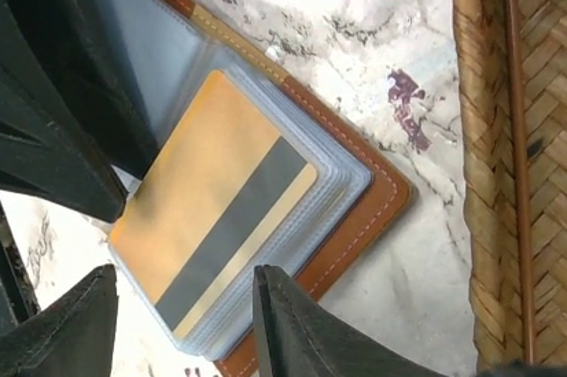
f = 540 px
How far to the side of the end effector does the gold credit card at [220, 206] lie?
right: 10 mm
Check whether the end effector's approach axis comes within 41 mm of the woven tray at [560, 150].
no
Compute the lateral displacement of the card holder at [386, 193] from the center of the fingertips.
right: 59 mm
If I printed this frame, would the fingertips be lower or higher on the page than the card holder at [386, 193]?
lower
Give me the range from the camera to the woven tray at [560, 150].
139 mm
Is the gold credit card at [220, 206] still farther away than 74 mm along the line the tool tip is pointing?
no
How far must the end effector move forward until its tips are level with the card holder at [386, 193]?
25 mm
